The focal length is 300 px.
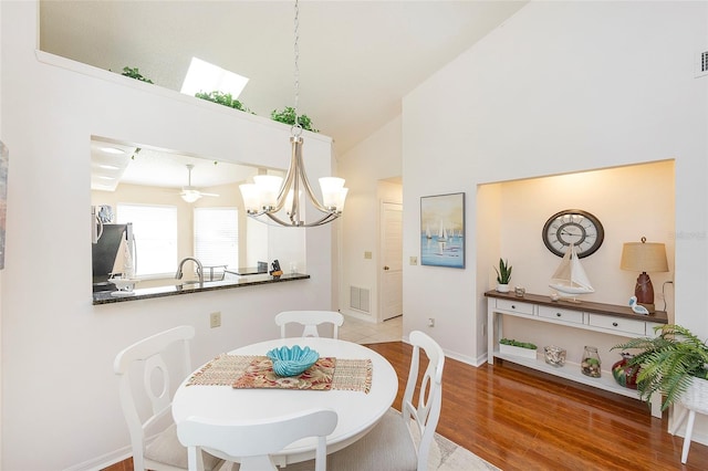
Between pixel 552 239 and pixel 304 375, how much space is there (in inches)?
120

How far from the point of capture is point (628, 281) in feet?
9.36

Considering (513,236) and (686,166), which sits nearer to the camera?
(686,166)

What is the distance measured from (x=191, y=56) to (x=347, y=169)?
9.87ft

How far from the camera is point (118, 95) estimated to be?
1981 mm

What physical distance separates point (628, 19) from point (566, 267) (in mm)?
2115

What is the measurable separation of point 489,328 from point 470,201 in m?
1.42

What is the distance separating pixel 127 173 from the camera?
4.90 metres

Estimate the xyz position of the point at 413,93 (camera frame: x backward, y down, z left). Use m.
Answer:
(-3.96, -1.86, -0.77)

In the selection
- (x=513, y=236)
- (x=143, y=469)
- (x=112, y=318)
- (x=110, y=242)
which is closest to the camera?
(x=143, y=469)

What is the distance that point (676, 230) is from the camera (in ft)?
7.25

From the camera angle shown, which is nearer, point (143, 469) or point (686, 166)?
point (143, 469)

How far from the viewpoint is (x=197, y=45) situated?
2.63 metres

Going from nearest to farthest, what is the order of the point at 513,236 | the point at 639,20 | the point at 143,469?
1. the point at 143,469
2. the point at 639,20
3. the point at 513,236

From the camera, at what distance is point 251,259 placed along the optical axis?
5.81 m

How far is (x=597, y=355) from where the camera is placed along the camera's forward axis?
290 centimetres

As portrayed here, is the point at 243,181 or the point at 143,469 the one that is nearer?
the point at 143,469

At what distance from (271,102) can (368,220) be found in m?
2.29

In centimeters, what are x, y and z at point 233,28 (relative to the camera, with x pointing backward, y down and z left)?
(-255, -175, 101)

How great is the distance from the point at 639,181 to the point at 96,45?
16.0ft

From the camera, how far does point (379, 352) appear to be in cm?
379

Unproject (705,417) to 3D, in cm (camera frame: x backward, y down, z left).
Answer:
(-207, 124, -240)

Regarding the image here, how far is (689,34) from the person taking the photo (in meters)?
2.17
